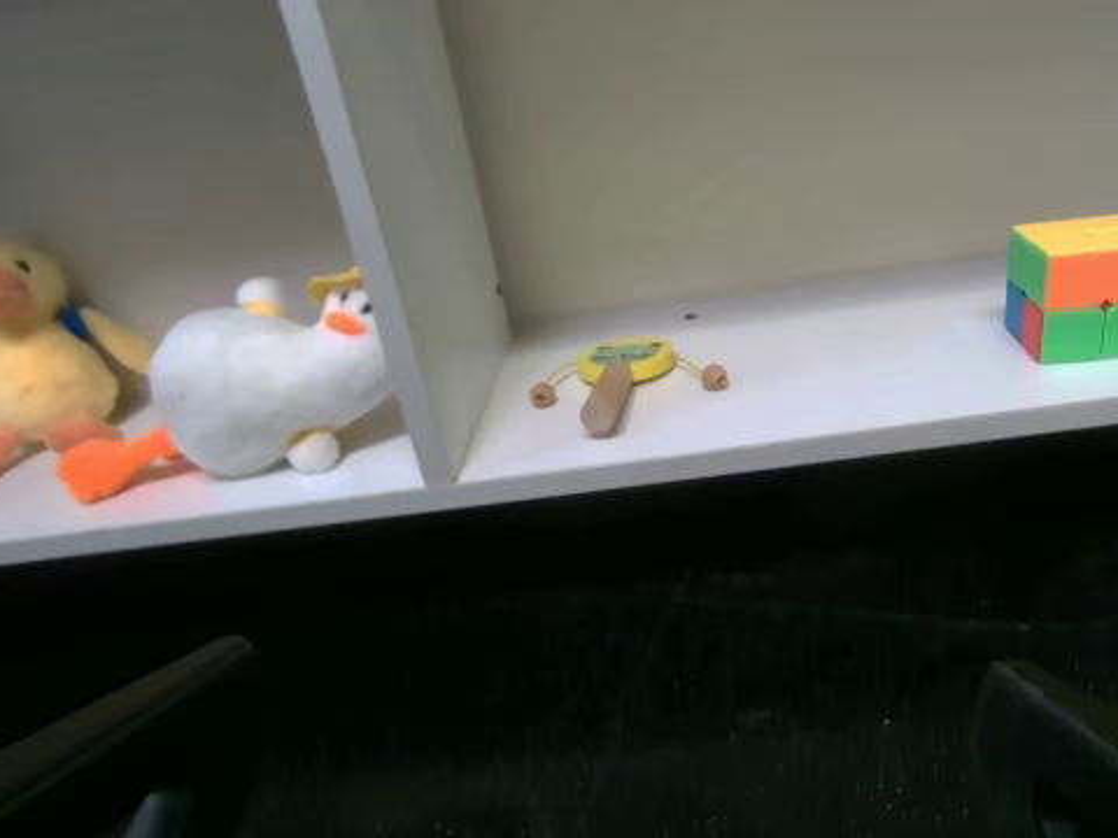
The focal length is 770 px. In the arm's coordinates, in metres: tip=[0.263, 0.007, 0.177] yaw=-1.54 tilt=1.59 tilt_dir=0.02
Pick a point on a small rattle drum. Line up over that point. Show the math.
Small rattle drum: at (623, 380)
Spot straight below the gripper: below the picture
Offset right in the picture ≈ -0.022 m
Offset up in the picture ≈ 0.272 m
Picture right, in the arm's axes = (cos(yaw), sin(yaw)) = (cos(-1.54), sin(-1.54)) = (0.031, -1.000)
Picture up, in the arm's axes = (-sin(yaw), cos(yaw)) = (1.000, 0.031)
Move = offset right · picture right + offset up · picture up = -0.022 · (0.031, -1.000) + 0.272 · (1.000, 0.031) = (0.271, 0.030) m
Target = tip + move = (0.263, 0.007) + (0.271, 0.030) = (0.534, 0.037) m
Distance to move = √(0.271² + 0.030²) = 0.273 m
Lined up before moving (within 0.02 m)? 0.273 ≥ 0.02, so no
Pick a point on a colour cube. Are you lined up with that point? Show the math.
Colour cube: at (1091, 285)
Spot straight below the gripper: below the picture
Offset right in the picture ≈ 0.187 m
Offset up in the picture ≈ 0.244 m
Picture right, in the arm's axes = (cos(yaw), sin(yaw)) = (cos(-1.54), sin(-1.54)) = (0.031, -1.000)
Picture up, in the arm's axes = (-sin(yaw), cos(yaw)) = (1.000, 0.031)
Move = offset right · picture right + offset up · picture up = 0.187 · (0.031, -1.000) + 0.244 · (1.000, 0.031) = (0.250, -0.179) m
Target = tip + move = (0.263, 0.007) + (0.250, -0.179) = (0.513, -0.172) m
Distance to move = √(0.250² + (-0.179)²) = 0.307 m
Lined up (within 0.02 m)? 0.307 ≥ 0.02, so no
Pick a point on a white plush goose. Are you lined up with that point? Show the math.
White plush goose: at (250, 399)
Spot straight below the gripper: below the picture
Offset right in the picture ≈ -0.178 m
Offset up in the picture ≈ 0.224 m
Picture right, in the arm's axes = (cos(yaw), sin(yaw)) = (cos(-1.54), sin(-1.54)) = (0.031, -1.000)
Picture up, in the arm's axes = (-sin(yaw), cos(yaw)) = (1.000, 0.031)
Move = offset right · picture right + offset up · picture up = -0.178 · (0.031, -1.000) + 0.224 · (1.000, 0.031) = (0.218, 0.185) m
Target = tip + move = (0.263, 0.007) + (0.218, 0.185) = (0.481, 0.192) m
Distance to move = √(0.218² + 0.185²) = 0.286 m
Lined up (within 0.02 m)? 0.286 ≥ 0.02, so no
